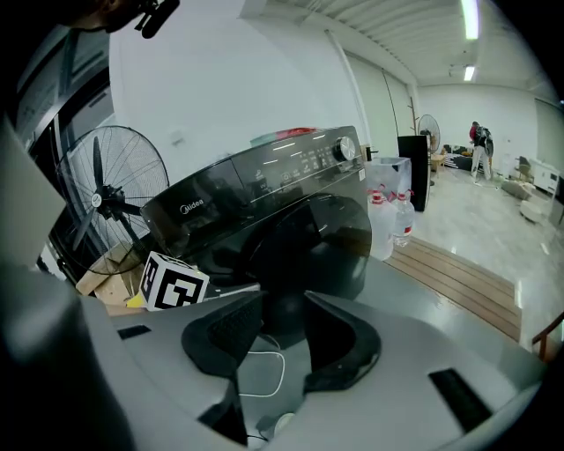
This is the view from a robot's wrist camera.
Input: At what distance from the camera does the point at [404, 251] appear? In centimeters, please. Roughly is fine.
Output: It's about 87 cm away.
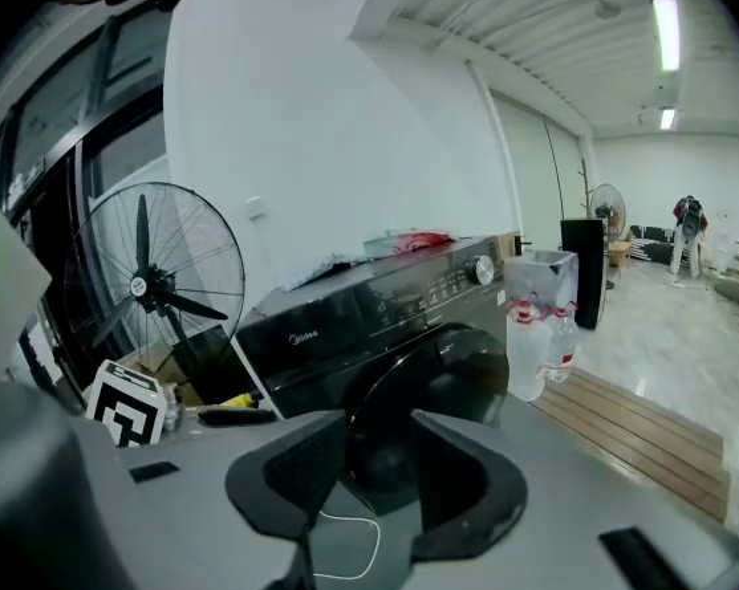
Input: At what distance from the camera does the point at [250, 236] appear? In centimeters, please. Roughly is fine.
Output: It's about 85 cm away.
